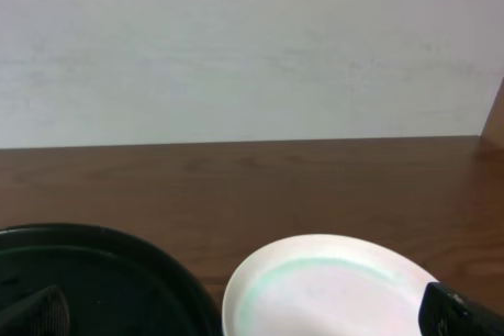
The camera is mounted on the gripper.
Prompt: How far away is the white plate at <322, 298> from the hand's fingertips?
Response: 24.6 centimetres.

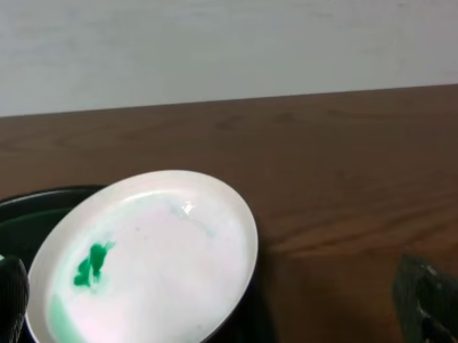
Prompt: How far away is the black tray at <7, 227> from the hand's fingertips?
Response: 34.6 centimetres.

